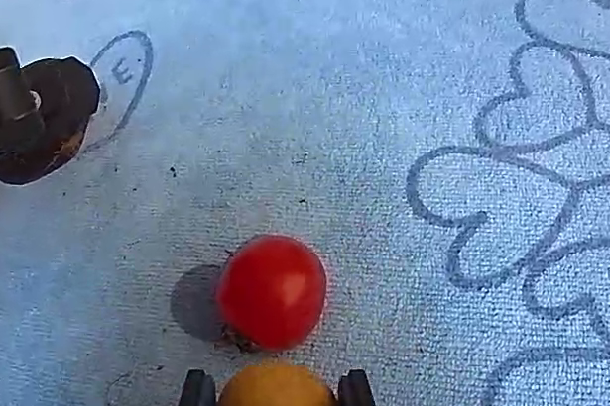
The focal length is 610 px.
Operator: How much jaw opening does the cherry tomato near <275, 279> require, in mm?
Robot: The real-world width of the cherry tomato near <275, 279> is close to 26mm.
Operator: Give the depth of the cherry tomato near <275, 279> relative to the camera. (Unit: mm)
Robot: The distance between the camera and the cherry tomato near <275, 279> comes out to 147mm.
